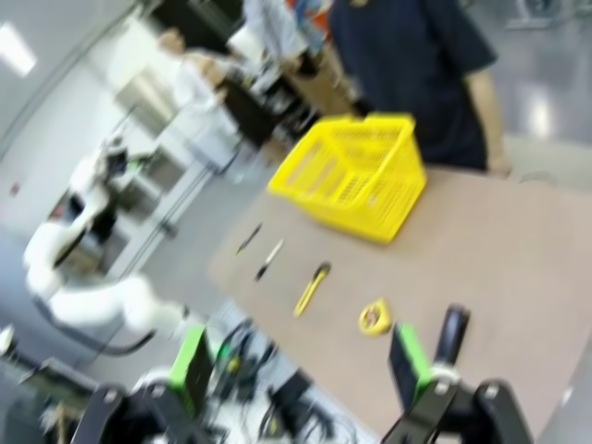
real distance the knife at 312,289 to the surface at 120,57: 14.5 feet
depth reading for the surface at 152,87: 12.9 feet
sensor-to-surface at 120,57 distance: 11.9 feet
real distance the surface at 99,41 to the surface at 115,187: 6.7 feet
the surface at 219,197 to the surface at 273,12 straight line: 8.5 feet
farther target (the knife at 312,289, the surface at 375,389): The knife at 312,289
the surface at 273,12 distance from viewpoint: 5.8 feet
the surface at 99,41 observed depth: 11.2 feet
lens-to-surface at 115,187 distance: 13.2 feet
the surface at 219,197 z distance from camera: 13.3 feet
